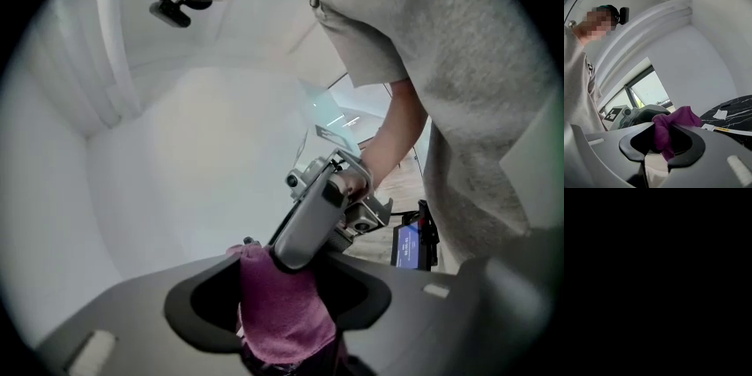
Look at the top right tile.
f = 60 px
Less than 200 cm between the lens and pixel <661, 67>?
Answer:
yes
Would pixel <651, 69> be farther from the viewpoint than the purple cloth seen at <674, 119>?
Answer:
yes
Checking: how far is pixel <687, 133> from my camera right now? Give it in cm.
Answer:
6.2
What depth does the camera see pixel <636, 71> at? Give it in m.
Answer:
1.330
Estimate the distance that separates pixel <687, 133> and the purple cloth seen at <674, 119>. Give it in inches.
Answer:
1.6
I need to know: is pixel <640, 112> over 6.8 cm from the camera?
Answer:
yes
